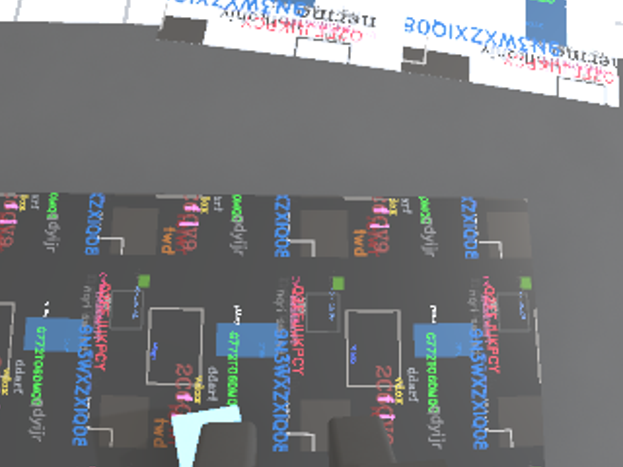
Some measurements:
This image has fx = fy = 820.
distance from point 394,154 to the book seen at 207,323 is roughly 10.9 cm
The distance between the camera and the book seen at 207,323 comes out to 29.1 cm.
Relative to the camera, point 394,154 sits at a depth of 34.1 cm.
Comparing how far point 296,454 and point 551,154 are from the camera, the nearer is point 296,454.
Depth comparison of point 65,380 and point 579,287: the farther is point 579,287.
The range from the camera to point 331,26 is 35.9 cm.
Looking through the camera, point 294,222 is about 30.4 cm away.
